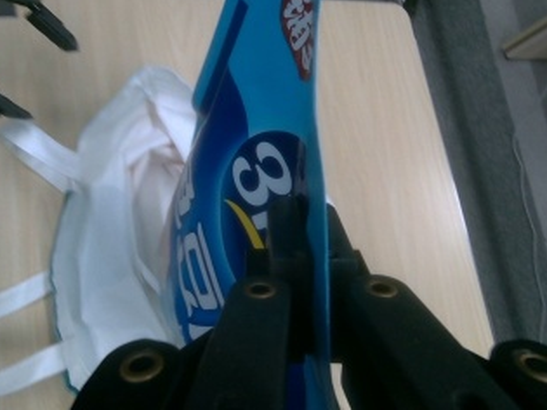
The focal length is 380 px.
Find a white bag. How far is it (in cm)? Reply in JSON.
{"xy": [115, 178], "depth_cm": 35.3}
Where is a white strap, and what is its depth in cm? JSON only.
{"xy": [35, 148], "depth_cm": 32.5}
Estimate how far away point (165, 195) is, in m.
0.40
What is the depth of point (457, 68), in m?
1.47
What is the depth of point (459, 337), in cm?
50.7
